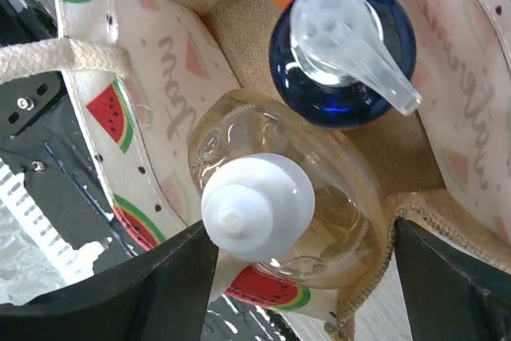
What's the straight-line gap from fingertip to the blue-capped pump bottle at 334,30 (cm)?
7.4 cm
